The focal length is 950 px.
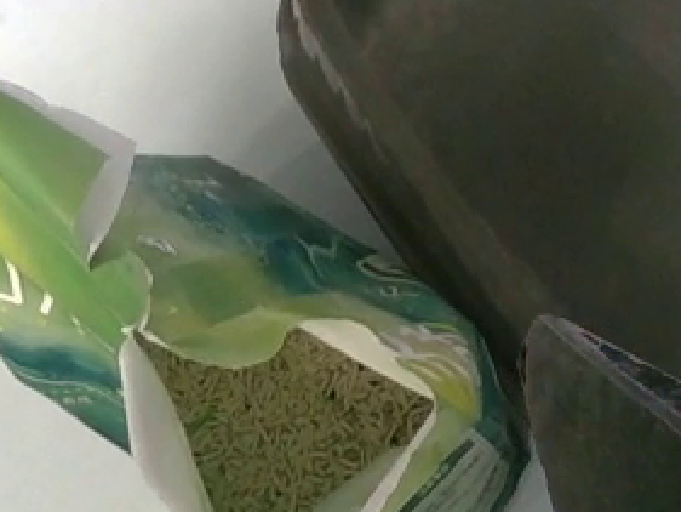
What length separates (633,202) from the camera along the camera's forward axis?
42.6cm

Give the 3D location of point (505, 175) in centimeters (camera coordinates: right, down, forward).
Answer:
(7.5, -3.7, 44.4)

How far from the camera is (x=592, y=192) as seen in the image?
0.432 metres

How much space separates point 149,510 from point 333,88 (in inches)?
8.93

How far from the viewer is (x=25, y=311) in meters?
0.307

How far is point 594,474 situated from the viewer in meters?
0.125

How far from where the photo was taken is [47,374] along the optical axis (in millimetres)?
336

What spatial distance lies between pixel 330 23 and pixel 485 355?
13.9 cm

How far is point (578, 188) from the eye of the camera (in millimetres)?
434

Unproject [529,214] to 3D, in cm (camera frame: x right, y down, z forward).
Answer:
(8.4, -1.9, 43.7)

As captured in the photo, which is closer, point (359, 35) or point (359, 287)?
point (359, 287)

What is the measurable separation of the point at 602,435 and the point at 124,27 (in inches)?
17.80

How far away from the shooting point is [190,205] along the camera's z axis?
0.337 metres

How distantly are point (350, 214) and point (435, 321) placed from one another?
161 mm

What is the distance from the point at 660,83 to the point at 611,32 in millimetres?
33

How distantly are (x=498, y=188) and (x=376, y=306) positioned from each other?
6.00 inches

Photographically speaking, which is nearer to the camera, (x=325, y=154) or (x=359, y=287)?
(x=359, y=287)

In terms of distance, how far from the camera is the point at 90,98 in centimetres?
51.7

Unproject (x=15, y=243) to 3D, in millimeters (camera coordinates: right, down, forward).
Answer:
(-90, -3, 255)

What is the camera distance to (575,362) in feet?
0.432
